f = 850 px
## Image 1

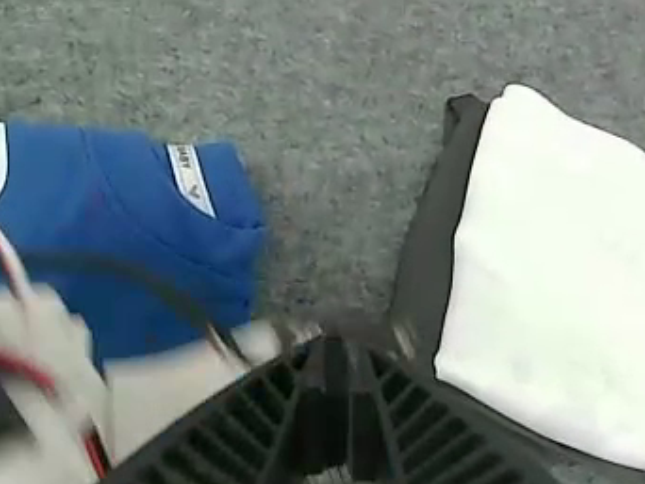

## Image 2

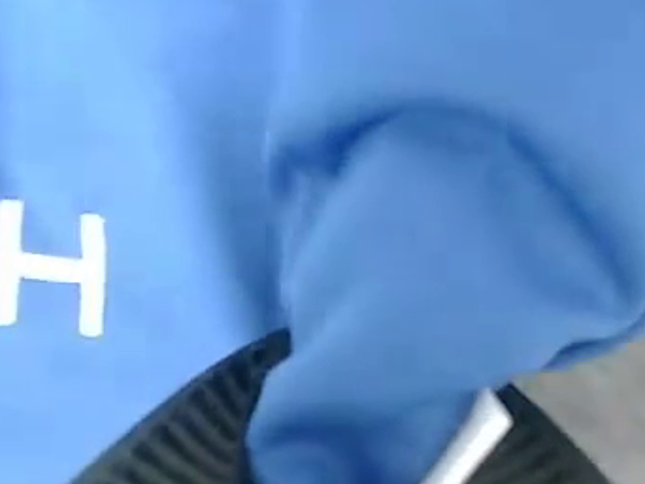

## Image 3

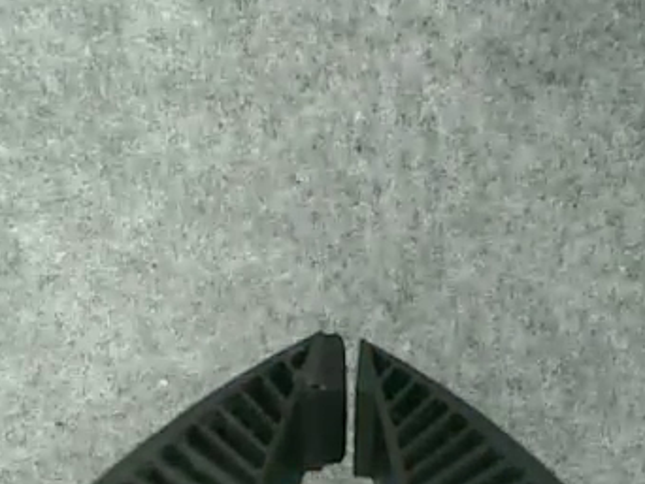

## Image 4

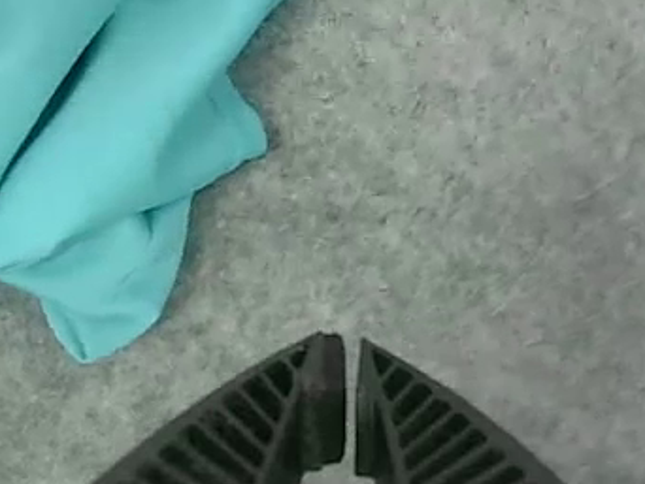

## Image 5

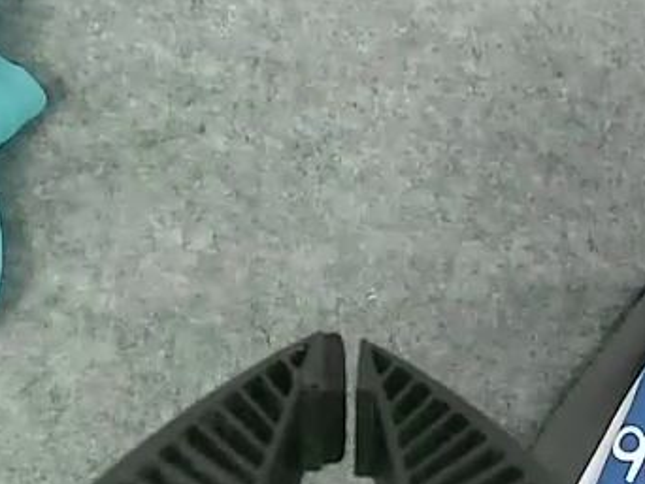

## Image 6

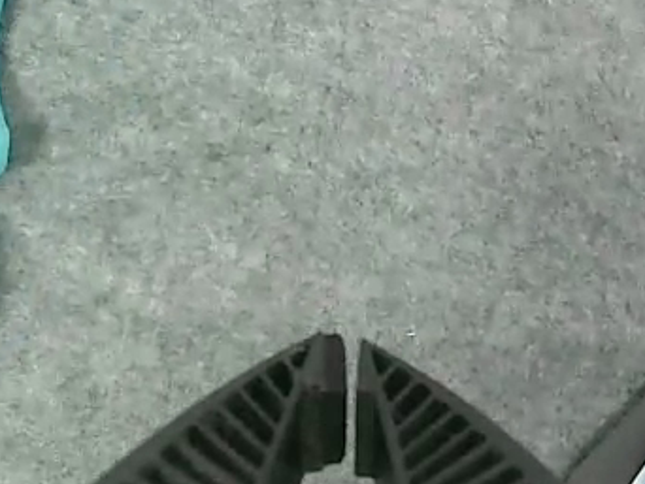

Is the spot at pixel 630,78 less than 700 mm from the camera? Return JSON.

{"estimate": true}

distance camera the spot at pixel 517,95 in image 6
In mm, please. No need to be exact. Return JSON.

{"estimate_mm": 341}

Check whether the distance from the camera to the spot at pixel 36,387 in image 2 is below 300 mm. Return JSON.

{"estimate": true}

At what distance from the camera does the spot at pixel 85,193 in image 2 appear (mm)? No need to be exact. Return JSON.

{"estimate_mm": 156}

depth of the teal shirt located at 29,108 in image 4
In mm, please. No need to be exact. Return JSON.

{"estimate_mm": 279}

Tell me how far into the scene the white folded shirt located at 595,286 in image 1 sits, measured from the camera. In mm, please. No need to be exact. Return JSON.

{"estimate_mm": 382}

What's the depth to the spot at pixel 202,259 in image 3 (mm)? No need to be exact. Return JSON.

{"estimate_mm": 246}

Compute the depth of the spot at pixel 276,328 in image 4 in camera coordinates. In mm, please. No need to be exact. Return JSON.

{"estimate_mm": 315}

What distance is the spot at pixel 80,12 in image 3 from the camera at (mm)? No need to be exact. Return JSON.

{"estimate_mm": 235}

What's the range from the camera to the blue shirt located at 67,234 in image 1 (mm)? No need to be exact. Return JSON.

{"estimate_mm": 328}

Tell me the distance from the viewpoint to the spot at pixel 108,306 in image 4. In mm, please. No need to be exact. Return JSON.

{"estimate_mm": 292}

